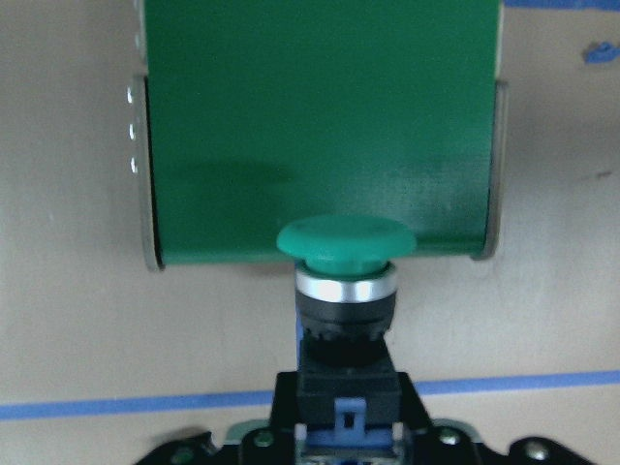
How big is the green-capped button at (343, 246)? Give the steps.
Physical size ≈ 4.3 cm
Edges: (278, 246), (415, 246)
Size in the image = 415 - 278 = 137 px
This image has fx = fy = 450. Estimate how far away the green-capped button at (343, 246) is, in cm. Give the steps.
Distance = focal length × physical size / size in the image = 450 × 4.3 / 137 = 14.1 cm
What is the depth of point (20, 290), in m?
0.259
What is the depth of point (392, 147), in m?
0.196
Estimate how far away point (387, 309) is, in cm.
13.3
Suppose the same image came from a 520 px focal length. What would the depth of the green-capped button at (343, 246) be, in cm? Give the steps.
Distance = focal length × physical size / size in the image = 520 × 4.3 / 137 = 16.3 cm
